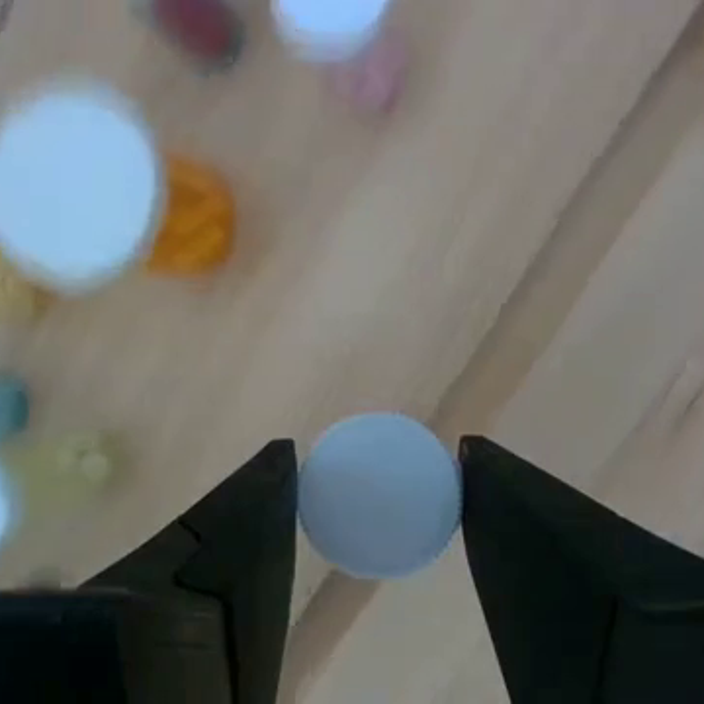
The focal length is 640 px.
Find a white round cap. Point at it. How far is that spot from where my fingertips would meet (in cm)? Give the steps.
Where the fingertips would meet: at (375, 469), depth ≈ 11.0 cm
White round cap: at (374, 491), depth ≈ 9.9 cm
Ahead = object depth - fingertip depth = 9.9 - 11.0 = -1.1 cm
Right of the fingertips ≈ -0.1 cm
Down from the fingertips ≈ 0.2 cm
Total distance = √(ahead² + right² + down²) = √((-1.1)² + (-0.1)² + 0.2²) = 1.1 cm
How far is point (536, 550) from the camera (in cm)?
7.5
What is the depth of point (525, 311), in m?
0.236
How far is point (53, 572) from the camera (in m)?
0.232
